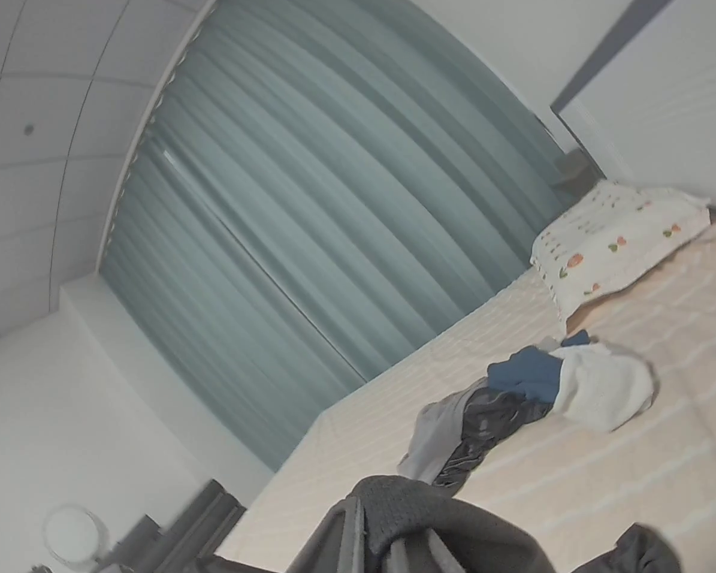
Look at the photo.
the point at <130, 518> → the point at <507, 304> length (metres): 3.2
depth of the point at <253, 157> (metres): 1.8
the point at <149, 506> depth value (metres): 2.0
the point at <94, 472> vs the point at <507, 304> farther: point at <94, 472>
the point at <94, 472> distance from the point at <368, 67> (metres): 3.6
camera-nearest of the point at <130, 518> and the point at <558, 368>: point at <558, 368>
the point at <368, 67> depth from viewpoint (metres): 1.5
